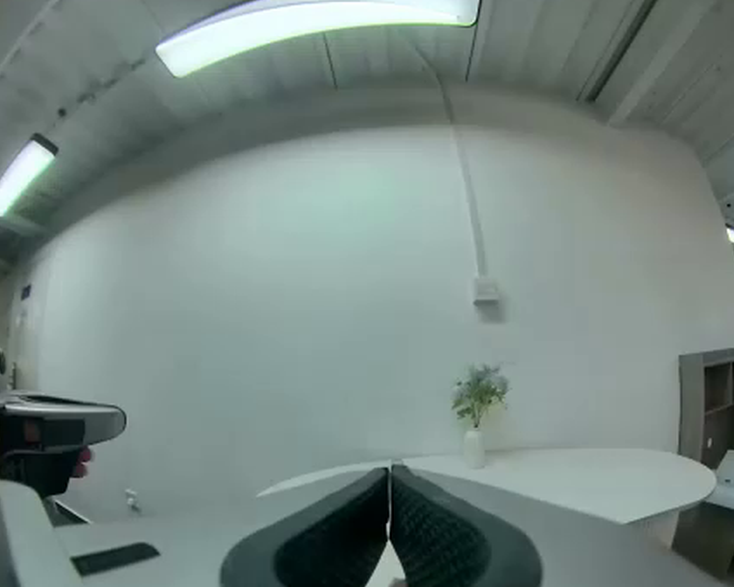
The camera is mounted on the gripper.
Is pixel x=198, y=392 nearer the camera than the table at x=603, y=480, or is it the reverse? Reply in plain English.
That would be the table at x=603, y=480.
Need the closer of pixel x=328, y=175 and pixel x=563, y=357 to the camera. Reply in plain English.
That would be pixel x=563, y=357.
Okay, pixel x=618, y=404 versus pixel x=321, y=170: which one's closer to the camera? Reply in plain English.
It's pixel x=618, y=404.
Does pixel x=359, y=554 appear deeper in the image than pixel x=186, y=470?
No.
Any idea how far pixel x=328, y=175 is from the table at x=603, y=480? Answer in cm. Reply in plain English.
Approximately 141.0 cm.
how far is pixel x=321, y=170 from pixel x=186, y=470 in real life
Answer in cm. Reply in plain English.
Around 141.7 cm, point to point.
